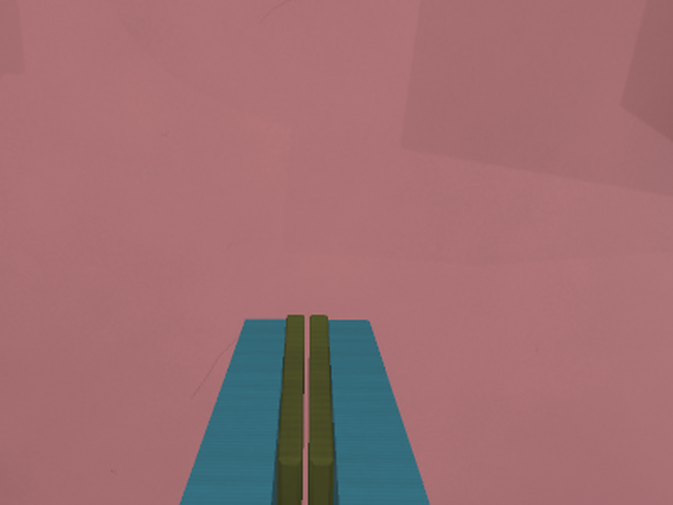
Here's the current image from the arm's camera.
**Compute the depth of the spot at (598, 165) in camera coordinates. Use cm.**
15.5 cm

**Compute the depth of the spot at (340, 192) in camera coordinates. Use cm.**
15.5 cm

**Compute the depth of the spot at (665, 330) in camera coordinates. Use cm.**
17.1 cm

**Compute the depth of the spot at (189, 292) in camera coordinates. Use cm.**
16.2 cm

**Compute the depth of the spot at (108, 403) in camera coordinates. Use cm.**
17.2 cm

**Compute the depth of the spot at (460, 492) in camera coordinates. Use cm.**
18.6 cm

